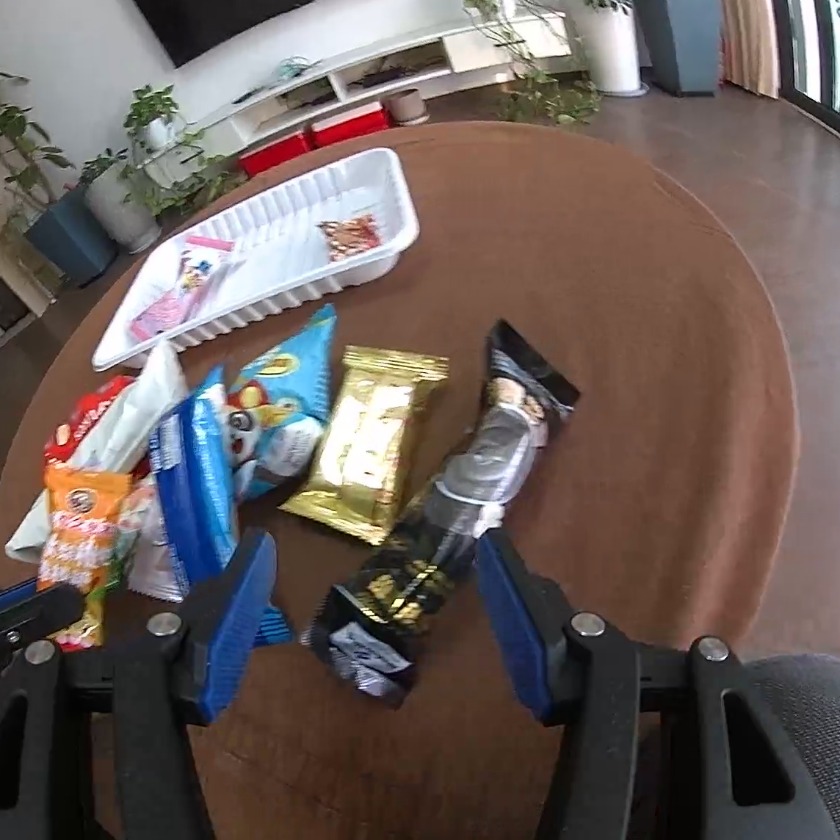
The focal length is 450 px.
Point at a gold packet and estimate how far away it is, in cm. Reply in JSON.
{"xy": [354, 484], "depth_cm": 18.9}
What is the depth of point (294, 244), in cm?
36.3
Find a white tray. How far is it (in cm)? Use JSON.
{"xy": [280, 266], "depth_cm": 34.8}
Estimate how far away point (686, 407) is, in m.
0.161
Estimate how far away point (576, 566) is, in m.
0.150
